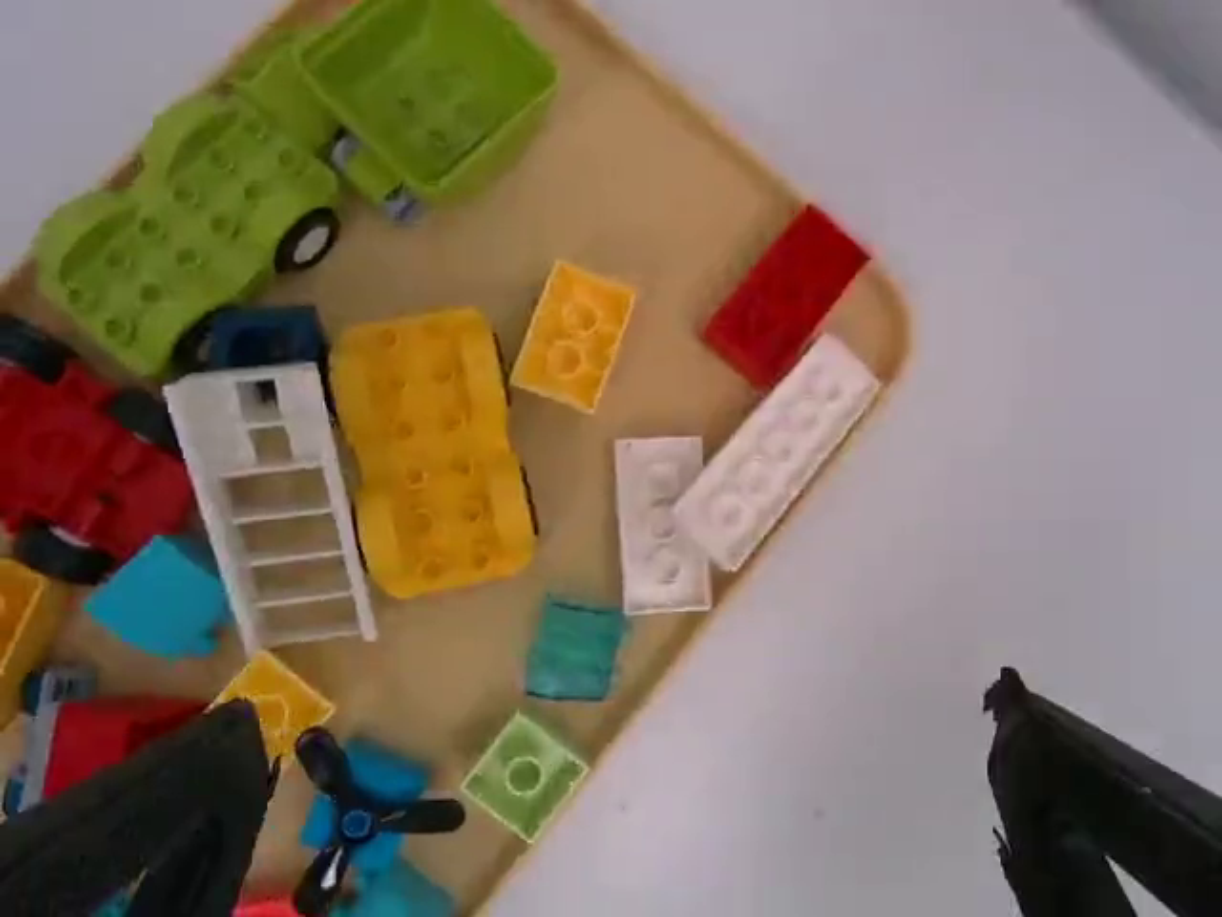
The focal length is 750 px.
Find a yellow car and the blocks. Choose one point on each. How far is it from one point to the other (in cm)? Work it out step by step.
Yellow car: at (434, 447), depth ~ 25.7 cm
Blocks: at (774, 447), depth ~ 27.9 cm
Gap in the image plane ~ 12.1 cm
Depth gap = 27.9 - 25.7 = 2.2 cm
Distance = sqrt(gap in the image plane**2 + depth gap**2) = sqrt(12.1**2 + 2.2**2) = 12.3 cm
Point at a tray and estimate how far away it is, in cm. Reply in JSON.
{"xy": [640, 184], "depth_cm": 29.7}
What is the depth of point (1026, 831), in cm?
8.7
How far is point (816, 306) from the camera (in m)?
0.282
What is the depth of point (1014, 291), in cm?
31.9
